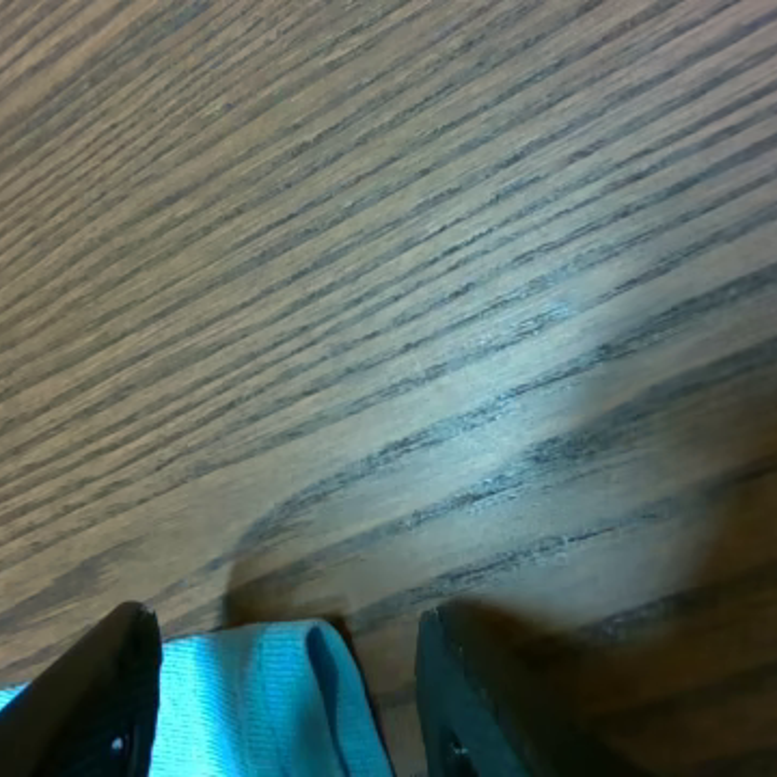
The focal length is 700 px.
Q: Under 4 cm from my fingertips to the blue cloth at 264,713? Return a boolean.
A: true
